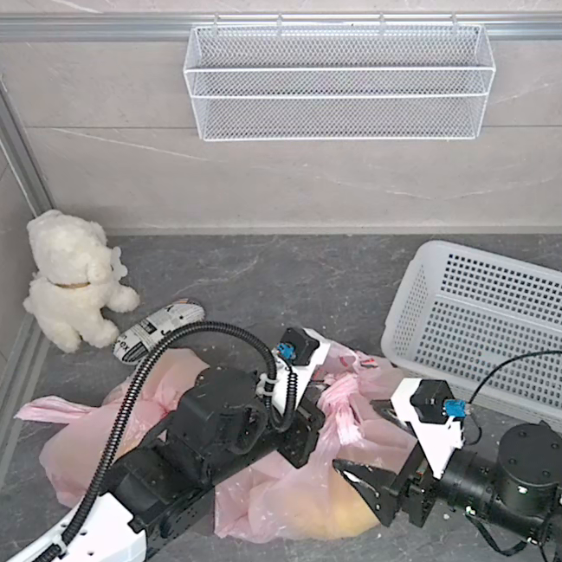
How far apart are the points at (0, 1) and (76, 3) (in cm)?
10.8
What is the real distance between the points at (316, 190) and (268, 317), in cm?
26.5
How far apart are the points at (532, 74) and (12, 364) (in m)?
1.01
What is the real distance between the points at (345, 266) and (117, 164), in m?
0.46
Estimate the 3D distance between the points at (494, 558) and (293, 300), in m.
0.53
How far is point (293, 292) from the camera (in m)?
1.15
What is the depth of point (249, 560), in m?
0.84
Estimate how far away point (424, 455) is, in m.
0.58
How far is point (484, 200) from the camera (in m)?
1.22
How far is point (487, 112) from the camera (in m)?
0.92
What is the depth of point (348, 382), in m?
0.71
